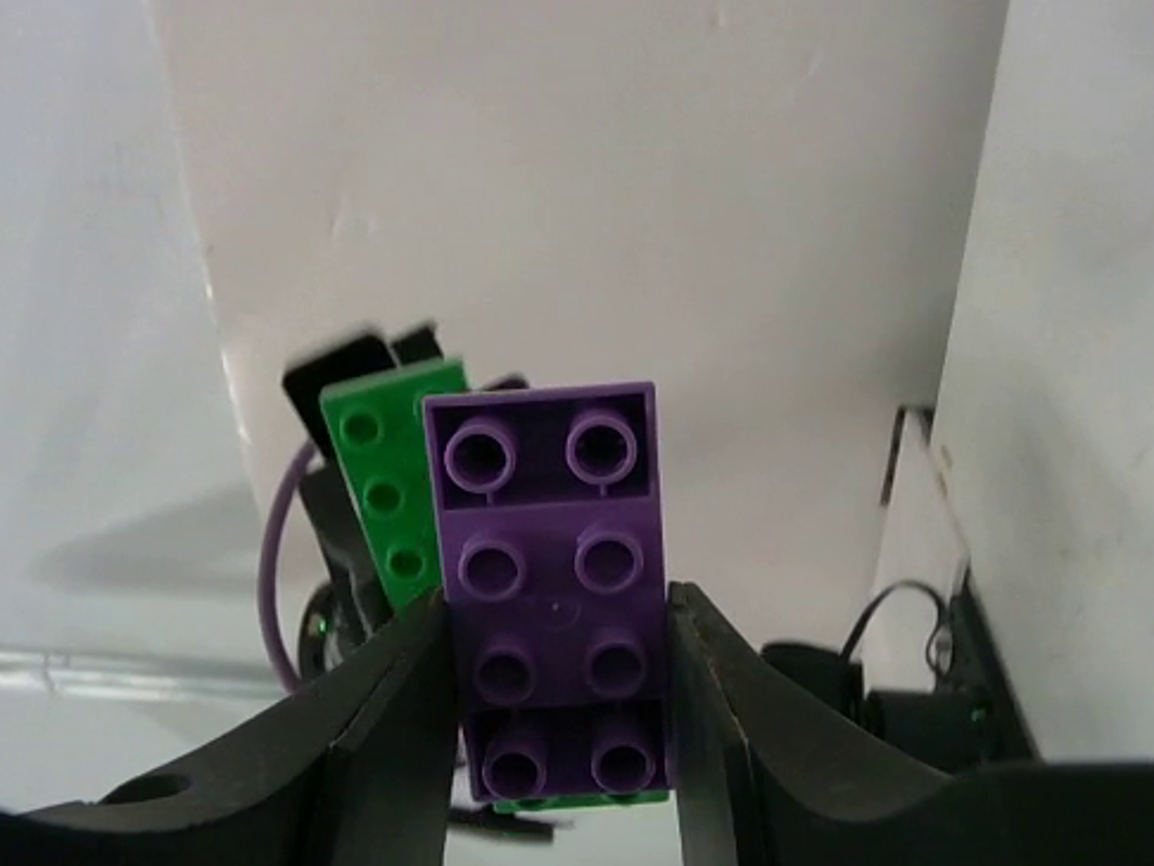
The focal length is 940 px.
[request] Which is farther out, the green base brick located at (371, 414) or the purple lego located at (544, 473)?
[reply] The green base brick
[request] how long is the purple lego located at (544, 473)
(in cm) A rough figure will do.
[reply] 6 centimetres
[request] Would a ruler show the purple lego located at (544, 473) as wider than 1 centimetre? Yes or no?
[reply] Yes
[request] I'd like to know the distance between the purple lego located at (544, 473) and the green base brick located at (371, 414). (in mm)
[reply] 81 millimetres
